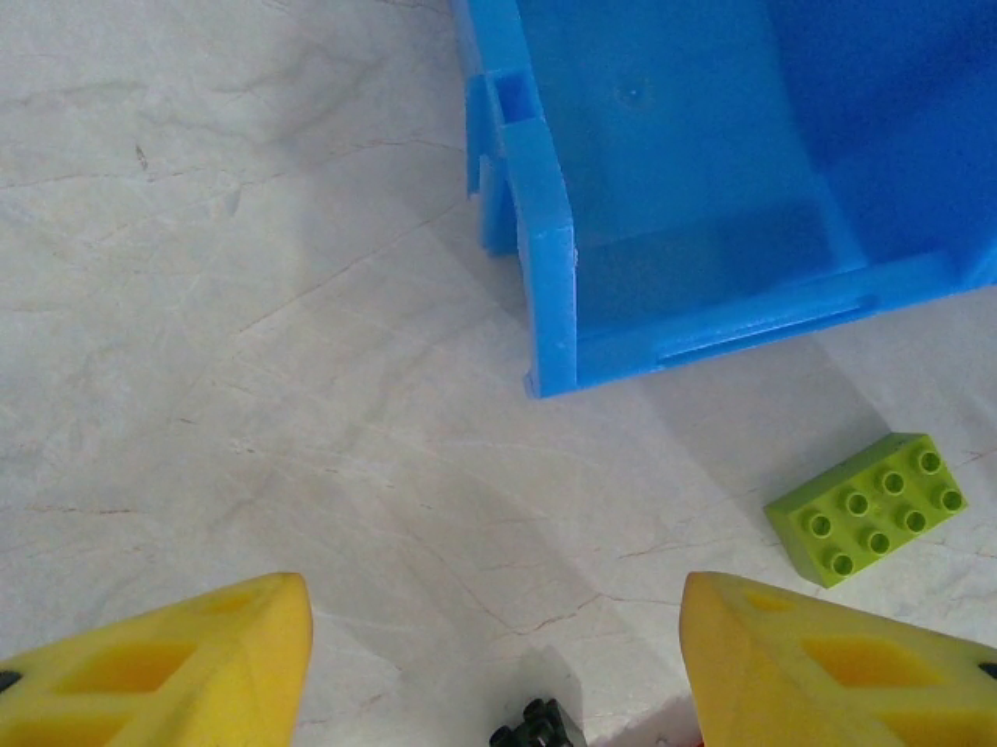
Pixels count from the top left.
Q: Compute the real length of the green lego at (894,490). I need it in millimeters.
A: 65 millimeters
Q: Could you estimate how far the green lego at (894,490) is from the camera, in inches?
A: 8.8 inches
